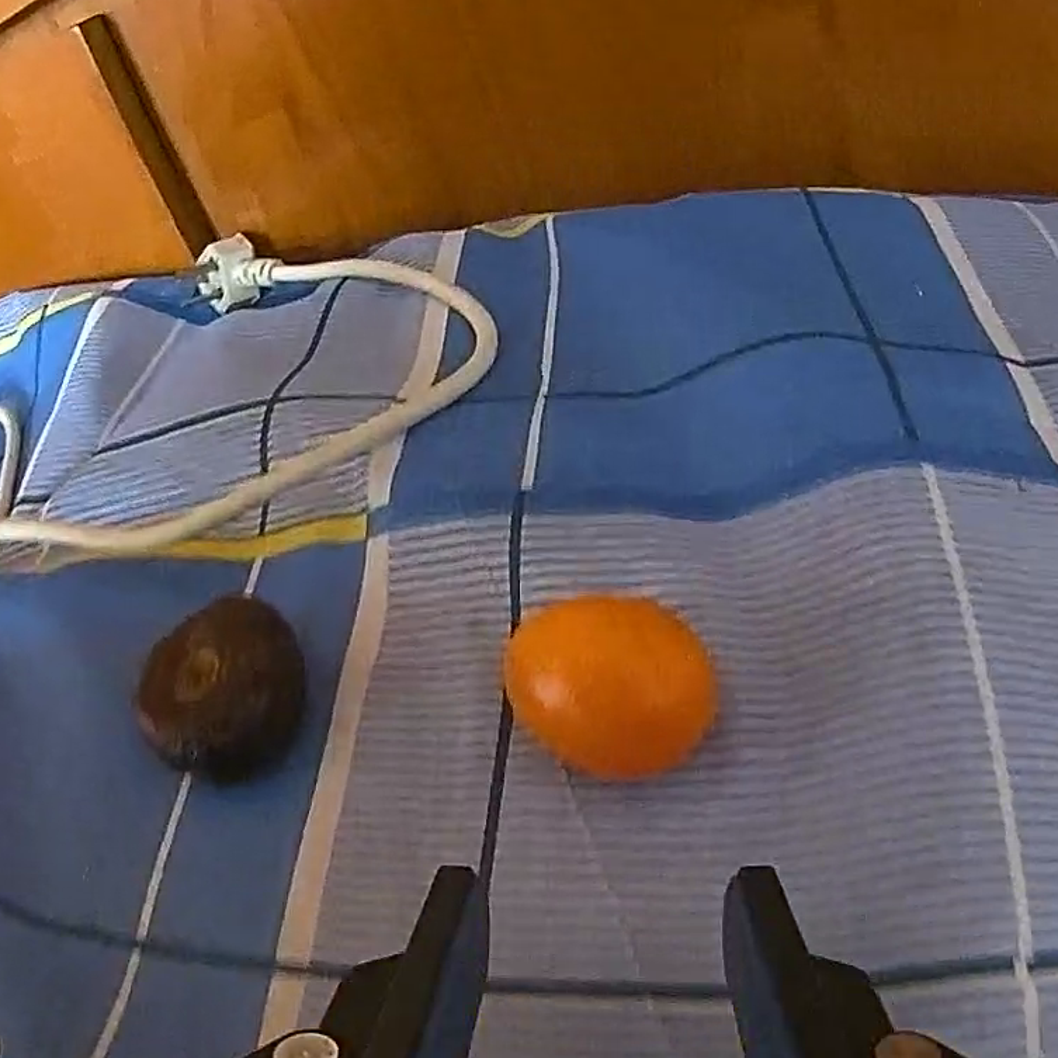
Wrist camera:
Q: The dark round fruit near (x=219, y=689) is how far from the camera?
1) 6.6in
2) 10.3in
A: 1
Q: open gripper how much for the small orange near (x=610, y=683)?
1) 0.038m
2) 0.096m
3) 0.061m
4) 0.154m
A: 1
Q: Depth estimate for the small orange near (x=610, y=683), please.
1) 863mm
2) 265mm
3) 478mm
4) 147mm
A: 4
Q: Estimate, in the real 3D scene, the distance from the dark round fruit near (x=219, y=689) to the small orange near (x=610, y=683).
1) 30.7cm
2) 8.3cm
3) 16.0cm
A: 2
